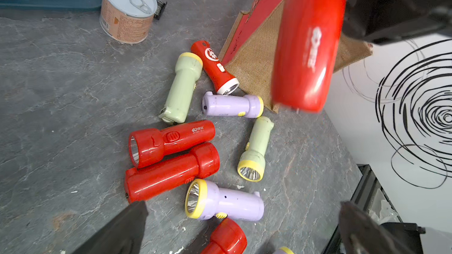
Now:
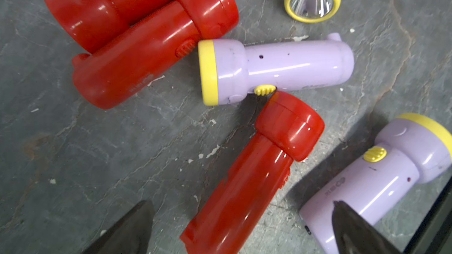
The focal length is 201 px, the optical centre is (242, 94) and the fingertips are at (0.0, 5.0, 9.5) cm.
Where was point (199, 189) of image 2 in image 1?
out of view
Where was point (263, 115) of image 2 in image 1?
[217, 230]
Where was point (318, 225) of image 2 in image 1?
out of view
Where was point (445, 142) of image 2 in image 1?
out of view
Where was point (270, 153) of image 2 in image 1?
out of view
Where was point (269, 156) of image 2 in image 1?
out of view
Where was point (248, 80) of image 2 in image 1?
[217, 208]
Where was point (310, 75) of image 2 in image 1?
[244, 213]
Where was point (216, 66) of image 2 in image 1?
[206, 197]
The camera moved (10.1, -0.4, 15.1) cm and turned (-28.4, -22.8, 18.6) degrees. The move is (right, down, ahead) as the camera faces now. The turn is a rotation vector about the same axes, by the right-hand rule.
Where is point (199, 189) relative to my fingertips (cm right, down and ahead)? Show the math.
Match in image 1: out of view, so can't triangulate
Estimated depth ≈ 16.2 cm
Right of the camera ≈ -3.5 cm
Down from the camera ≈ 7.2 cm
Offset = (right, down, depth) - fingertips = (-3.5, 7.2, 16.2) - (0.0, 5.0, 9.5) = (-3.5, 2.2, 6.7) cm
Between the fingers? no
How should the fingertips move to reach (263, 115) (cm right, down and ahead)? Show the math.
Match in image 1: (217, 230)
Lens distortion: small
With the camera's turn undone = (217, 230) rotated by (28.4, 22.8, -18.6) degrees = (321, 107)
Disparity in x = 321 - 263 = 58 px
Pixels from centre = 321 - 242 = 79 px
Depth = (focal length × move right - pixels from centre × move ahead) / disparity = (201 × 10.1 - 79 × 15.1) / 58 = (2030.1 - 1192.9) / 58 = 837.2 / 58 = 14.4 cm
Right of the camera = (x - centre x) × depth / focal length = (263 - 242) × 14.4 / 201 = 1.5 cm
Down from the camera = (y - centre y) × depth / focal length = (115 - 94) × 14.4 / 201 = 1.5 cm
Offset = (right, down, depth) - fingertips = (1.5, 1.5, 14.4) - (0.0, 5.0, 9.5) = (1.5, -3.5, 4.9) cm
Between the fingers? no
